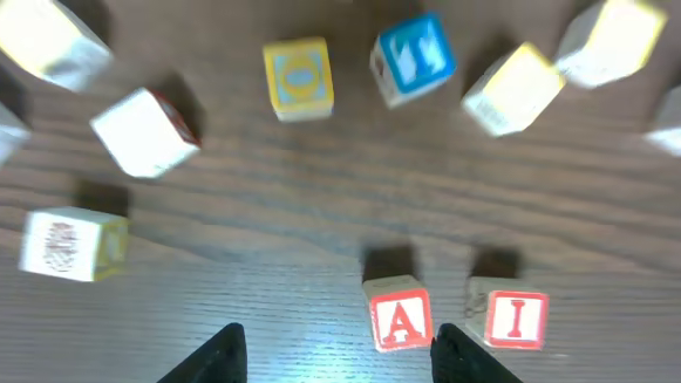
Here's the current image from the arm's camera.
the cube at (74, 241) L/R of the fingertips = Left.
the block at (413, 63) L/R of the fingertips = Right.
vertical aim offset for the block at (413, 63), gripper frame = 2.2 inches up.
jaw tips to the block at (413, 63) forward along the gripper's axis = 4.8 inches.
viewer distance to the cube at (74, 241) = 7.0 inches.
